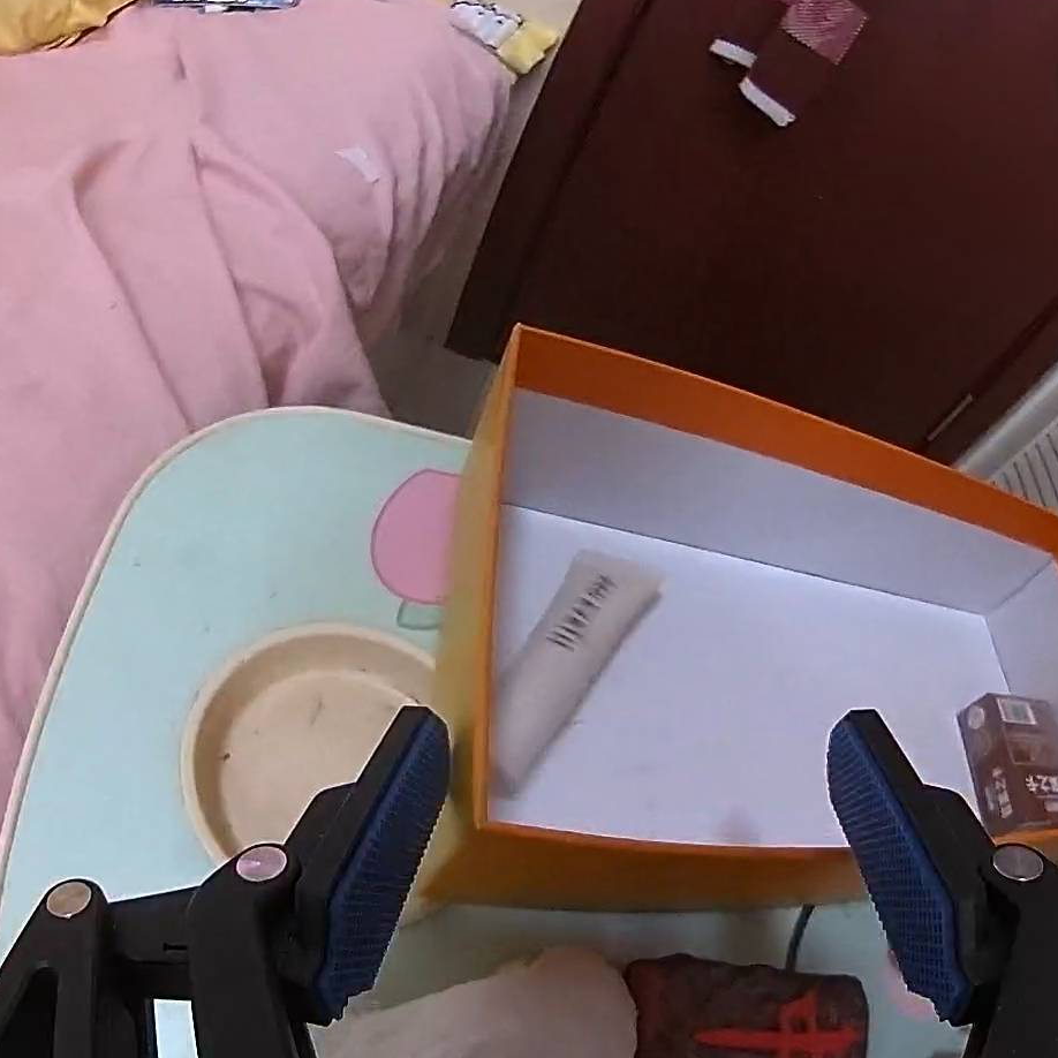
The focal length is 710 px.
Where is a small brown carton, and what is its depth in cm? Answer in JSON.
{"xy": [1025, 778], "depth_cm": 21.9}
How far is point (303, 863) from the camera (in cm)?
7.2
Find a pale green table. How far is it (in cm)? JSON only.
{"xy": [226, 575], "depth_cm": 17.0}
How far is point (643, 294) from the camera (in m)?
0.921
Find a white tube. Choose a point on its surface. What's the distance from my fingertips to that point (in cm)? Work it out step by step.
Where the fingertips would meet: at (630, 725), depth ≈ 13.1 cm
White tube: at (577, 662), depth ≈ 19.3 cm
Ahead = object depth - fingertip depth = 19.3 - 13.1 = 6.2 cm
Right of the fingertips ≈ -1.5 cm
Down from the fingertips ≈ -0.1 cm
Total distance = sqrt(ahead^2 + right^2 + down^2) = sqrt(6.2^2 + (-1.5)^2 + (-0.1)^2) = 6.4 cm
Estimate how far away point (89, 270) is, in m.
0.241
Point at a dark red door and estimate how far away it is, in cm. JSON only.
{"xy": [811, 150], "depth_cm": 73.3}
